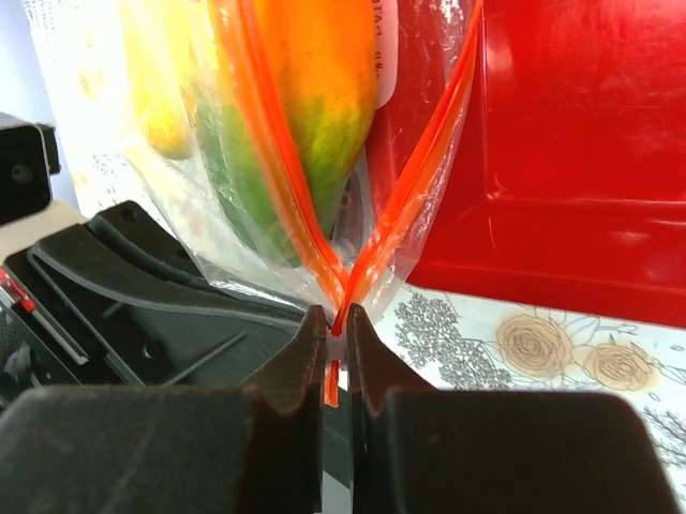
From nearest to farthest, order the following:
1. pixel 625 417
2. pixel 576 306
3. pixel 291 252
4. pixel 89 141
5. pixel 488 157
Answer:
pixel 625 417 < pixel 576 306 < pixel 291 252 < pixel 488 157 < pixel 89 141

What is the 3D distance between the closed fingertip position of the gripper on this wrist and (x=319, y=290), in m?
0.01

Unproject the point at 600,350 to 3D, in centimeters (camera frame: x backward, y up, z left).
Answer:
(-21.2, -4.5, -13.1)

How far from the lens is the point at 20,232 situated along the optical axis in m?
0.18

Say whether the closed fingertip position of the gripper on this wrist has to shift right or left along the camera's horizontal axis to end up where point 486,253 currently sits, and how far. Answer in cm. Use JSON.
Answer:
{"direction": "right", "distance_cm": 5.6}

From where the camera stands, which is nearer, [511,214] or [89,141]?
[511,214]

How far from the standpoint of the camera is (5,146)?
171 millimetres

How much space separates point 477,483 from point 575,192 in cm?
19.3

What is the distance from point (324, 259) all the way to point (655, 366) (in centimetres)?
17.0

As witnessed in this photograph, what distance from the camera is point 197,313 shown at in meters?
0.16

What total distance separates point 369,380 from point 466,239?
11.1cm

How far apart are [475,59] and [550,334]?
0.15m

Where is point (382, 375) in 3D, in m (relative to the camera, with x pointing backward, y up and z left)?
(-0.086, -0.023, -0.008)

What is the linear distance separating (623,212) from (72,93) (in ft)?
1.85

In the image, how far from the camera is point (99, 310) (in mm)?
171

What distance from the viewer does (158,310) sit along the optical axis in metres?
0.17

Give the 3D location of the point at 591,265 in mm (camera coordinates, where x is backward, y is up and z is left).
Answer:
(-139, -1, -82)

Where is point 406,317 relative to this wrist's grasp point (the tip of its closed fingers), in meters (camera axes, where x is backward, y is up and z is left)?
(-0.136, -0.019, -0.044)

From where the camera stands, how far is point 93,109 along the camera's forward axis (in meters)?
0.47

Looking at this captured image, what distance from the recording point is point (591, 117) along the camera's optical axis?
0.18m

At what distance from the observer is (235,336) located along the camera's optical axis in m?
0.17

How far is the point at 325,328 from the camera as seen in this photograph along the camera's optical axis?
0.394 feet

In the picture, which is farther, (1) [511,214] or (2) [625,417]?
(1) [511,214]

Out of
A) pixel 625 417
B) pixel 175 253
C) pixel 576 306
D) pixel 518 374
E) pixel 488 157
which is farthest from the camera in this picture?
pixel 518 374

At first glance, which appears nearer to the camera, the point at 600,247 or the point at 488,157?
the point at 600,247

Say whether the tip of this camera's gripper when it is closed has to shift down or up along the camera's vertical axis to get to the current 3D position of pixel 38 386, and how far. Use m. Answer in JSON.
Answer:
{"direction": "down", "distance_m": 0.041}

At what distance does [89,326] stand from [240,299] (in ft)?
0.20
